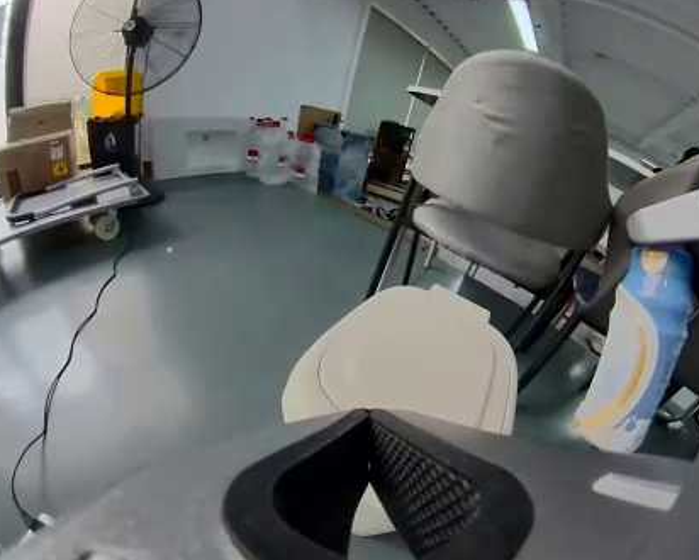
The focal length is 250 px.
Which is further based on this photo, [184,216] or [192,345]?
[184,216]

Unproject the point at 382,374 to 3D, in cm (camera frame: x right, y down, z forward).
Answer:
(3.1, 8.9, 23.1)

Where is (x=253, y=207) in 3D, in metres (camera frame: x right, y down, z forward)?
(-0.638, -0.478, 1.627)

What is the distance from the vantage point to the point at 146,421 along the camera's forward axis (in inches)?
18.22

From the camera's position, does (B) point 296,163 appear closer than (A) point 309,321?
No

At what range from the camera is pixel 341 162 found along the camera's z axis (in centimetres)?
276.2

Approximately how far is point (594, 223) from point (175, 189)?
7.485 feet

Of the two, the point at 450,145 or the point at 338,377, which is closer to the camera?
the point at 338,377

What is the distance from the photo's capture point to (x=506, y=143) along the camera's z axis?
323mm

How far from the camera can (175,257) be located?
1.006 m

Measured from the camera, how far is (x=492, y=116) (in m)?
0.316

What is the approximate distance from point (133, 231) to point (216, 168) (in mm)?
1317

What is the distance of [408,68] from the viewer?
3.433 metres

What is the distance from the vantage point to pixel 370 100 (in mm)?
3292

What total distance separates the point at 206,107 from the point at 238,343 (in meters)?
2.227

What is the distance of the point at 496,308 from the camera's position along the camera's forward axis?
1176mm

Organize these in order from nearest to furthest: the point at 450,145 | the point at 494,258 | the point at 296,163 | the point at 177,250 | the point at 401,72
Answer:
the point at 450,145
the point at 494,258
the point at 177,250
the point at 296,163
the point at 401,72

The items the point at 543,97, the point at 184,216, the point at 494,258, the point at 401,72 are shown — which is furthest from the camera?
the point at 401,72

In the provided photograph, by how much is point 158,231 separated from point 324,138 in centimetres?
221.3

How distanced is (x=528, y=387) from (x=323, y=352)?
93.9cm

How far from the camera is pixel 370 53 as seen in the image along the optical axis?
2.791 m

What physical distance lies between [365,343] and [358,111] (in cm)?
384.1

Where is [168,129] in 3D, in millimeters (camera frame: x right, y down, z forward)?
(-1474, -1210, 1680)
